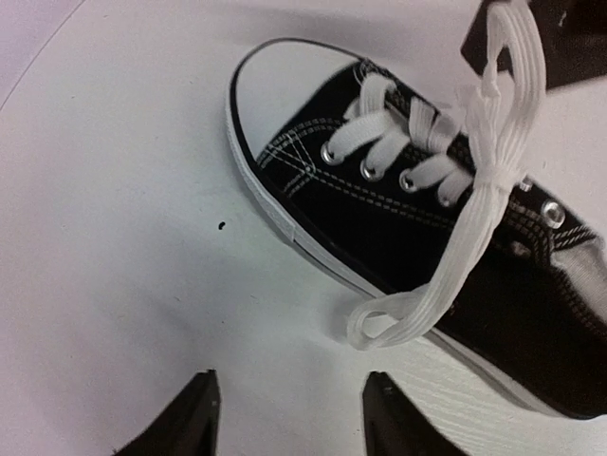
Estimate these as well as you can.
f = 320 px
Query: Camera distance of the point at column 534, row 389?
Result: Approximately 93 mm.
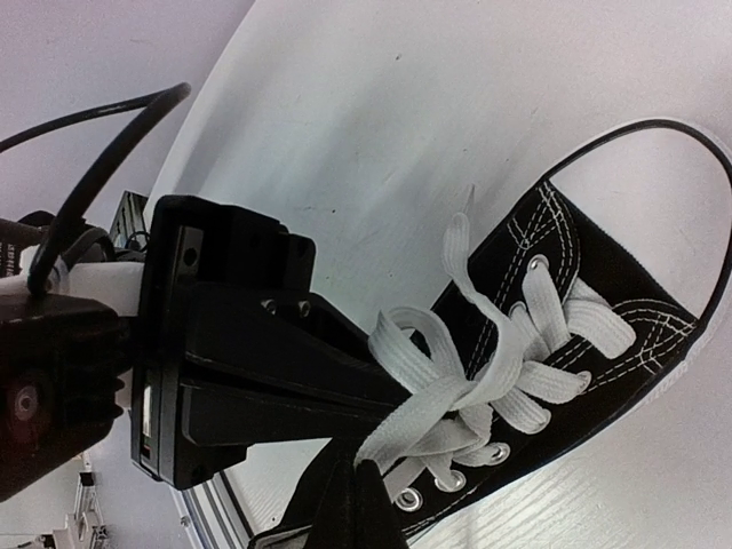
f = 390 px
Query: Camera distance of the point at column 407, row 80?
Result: Approximately 223 mm.
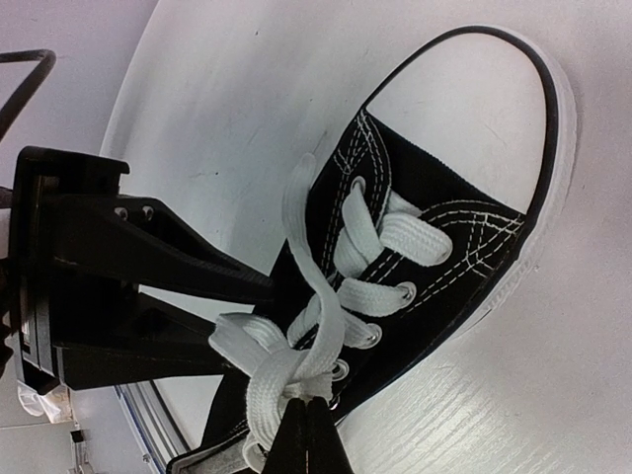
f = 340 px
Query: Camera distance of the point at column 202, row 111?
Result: Approximately 261 mm.
